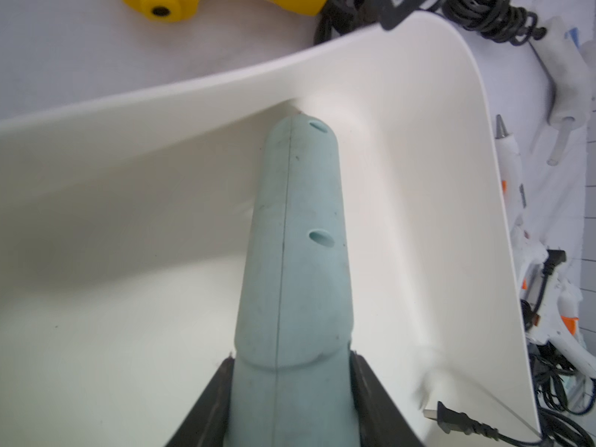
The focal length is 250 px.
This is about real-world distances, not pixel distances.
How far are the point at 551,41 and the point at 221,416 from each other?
455 millimetres

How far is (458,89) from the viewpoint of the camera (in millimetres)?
138

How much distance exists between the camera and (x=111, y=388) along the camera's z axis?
0.120 m

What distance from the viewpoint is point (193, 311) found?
0.450ft

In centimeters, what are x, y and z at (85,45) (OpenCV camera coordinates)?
(-9.2, -7.2, 10.3)

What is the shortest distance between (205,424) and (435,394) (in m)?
0.292

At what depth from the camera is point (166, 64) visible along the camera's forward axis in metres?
0.118

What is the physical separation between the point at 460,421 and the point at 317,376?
0.252m

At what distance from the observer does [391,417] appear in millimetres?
65

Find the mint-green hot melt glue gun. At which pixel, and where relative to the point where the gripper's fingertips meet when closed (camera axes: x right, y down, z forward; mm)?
(293, 252), offset (3, -41, -12)

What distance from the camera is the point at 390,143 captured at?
18.2cm

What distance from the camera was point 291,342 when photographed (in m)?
0.069

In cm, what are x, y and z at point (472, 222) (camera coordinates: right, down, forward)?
(11.6, -0.1, 17.4)

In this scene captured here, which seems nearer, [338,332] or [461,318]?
[338,332]

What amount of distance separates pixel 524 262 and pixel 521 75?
0.216 m

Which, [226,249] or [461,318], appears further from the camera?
[461,318]

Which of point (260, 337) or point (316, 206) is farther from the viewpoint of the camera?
point (316, 206)

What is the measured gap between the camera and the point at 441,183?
17.5 centimetres
